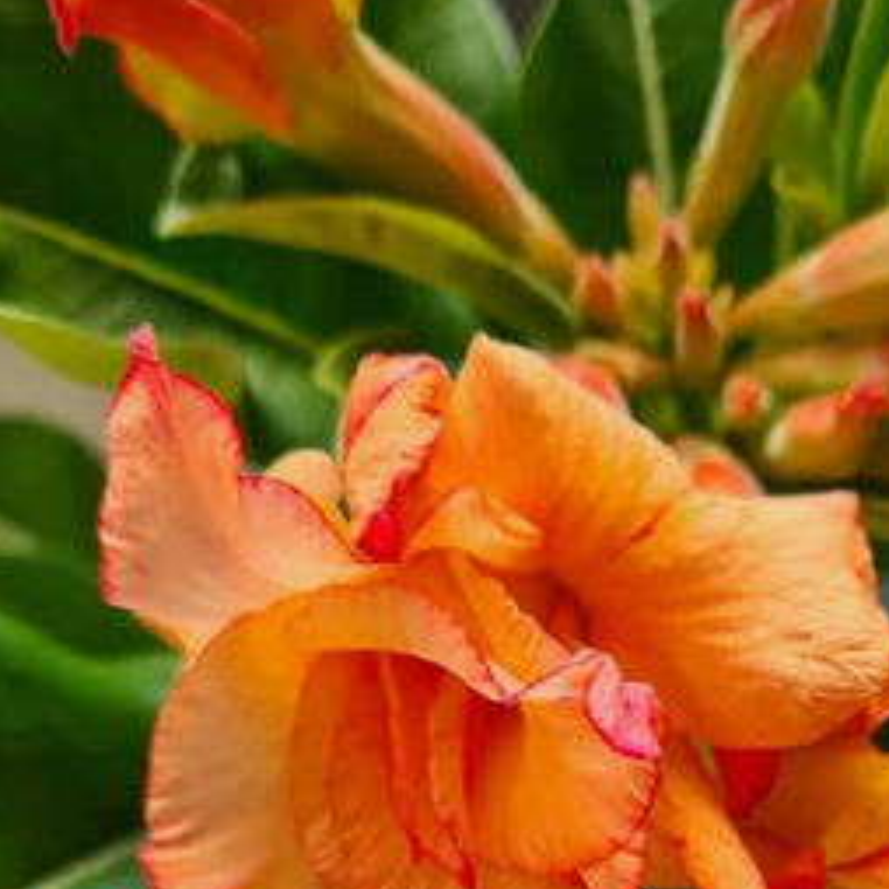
1. how far between the ruffled orange petal located at (677, 558) and the orange flower located at (376, 733)
Answer in meters. Round it.
0.04 m
2. Is it more than 0.5 m from the camera to the orange and red flower cluster located at (593, 775)? (yes/no)
no
3. distance from camera to the ruffled orange petal located at (677, 558) (meters)? Round it.
0.37 m
4. I'm checking: the orange flower located at (376, 733) further than 0.3 m from the camera? (yes/no)
yes
5. Of pixel (862, 460) and pixel (715, 712), which one is farther from the camera?
pixel (862, 460)
6. distance camera pixel (127, 530)
Answer in meters. Round it.
0.36 m
7. How far is the orange and red flower cluster located at (593, 775) from pixel (715, 712) (meters)? Round it.
0.03 m
8. How far from the camera would you say pixel (299, 180) is (meters)? Round it.
0.45 m
